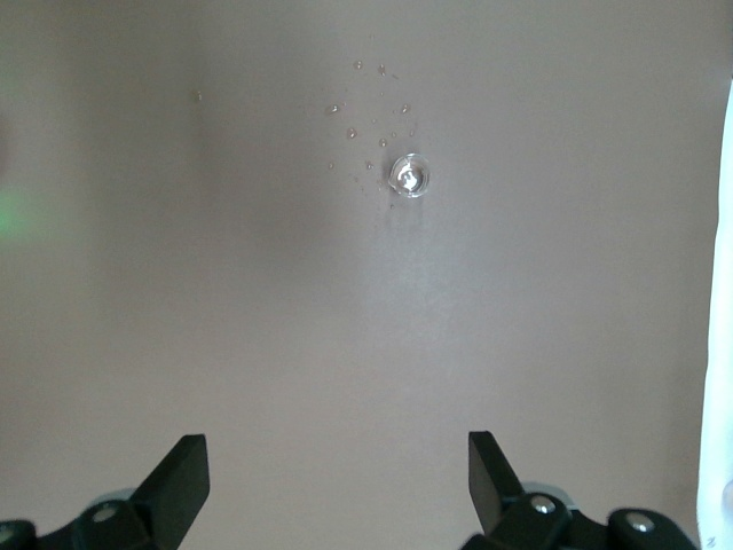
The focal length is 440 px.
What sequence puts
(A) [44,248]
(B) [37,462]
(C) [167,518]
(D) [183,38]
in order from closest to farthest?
(C) [167,518]
(D) [183,38]
(A) [44,248]
(B) [37,462]

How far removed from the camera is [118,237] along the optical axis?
60.0 centimetres

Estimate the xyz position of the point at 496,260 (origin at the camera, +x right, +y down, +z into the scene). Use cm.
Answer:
(17.3, -2.2, 60.1)

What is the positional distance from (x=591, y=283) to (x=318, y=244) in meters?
0.377

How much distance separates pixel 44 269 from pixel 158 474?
62.8 cm

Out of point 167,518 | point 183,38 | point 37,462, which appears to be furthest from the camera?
point 37,462

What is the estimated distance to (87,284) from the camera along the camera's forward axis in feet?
2.001

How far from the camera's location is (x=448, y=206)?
23.26 inches

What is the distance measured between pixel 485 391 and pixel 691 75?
49.2cm

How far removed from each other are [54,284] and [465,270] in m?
0.569

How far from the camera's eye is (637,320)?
613 mm

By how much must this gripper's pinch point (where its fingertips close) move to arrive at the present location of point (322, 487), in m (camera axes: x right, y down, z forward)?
(-0.058, 0.253, 0.490)

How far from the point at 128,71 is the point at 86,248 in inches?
9.50

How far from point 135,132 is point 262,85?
0.180 meters

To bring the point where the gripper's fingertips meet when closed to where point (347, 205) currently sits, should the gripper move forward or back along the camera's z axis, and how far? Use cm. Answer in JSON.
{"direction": "forward", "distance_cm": 42.8}

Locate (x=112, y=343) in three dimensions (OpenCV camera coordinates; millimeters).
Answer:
(-362, 94, 622)

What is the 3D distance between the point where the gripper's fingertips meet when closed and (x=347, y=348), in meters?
0.460

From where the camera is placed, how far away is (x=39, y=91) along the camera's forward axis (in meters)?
0.572

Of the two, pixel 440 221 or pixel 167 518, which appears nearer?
pixel 167 518

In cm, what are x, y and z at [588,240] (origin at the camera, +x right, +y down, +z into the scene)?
(29.6, -5.0, 59.6)

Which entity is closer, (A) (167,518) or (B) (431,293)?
(A) (167,518)

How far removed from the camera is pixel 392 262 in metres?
0.603

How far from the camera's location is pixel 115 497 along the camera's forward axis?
0.658 m

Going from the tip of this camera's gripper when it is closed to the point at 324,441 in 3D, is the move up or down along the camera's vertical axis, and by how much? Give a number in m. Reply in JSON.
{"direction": "down", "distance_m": 0.180}

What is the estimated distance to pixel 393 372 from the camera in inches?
24.69

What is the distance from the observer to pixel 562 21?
0.553 m

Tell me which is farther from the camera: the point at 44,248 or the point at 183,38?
the point at 44,248
